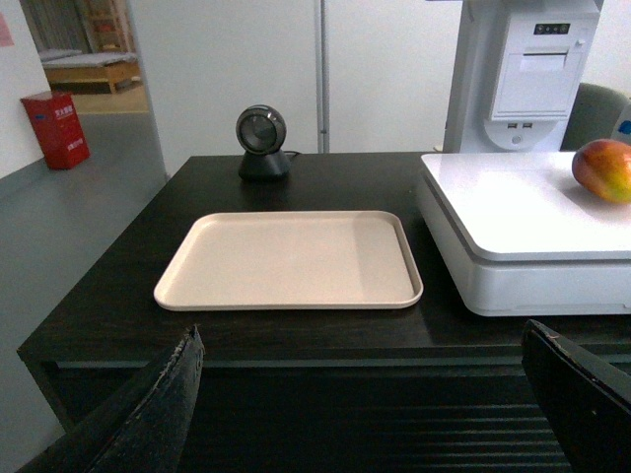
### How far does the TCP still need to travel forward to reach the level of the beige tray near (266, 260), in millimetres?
Looks like 353 mm.

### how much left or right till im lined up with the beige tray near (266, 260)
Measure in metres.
0.079 m to the left, approximately.

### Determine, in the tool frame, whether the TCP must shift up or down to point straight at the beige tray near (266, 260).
The gripper should go down.

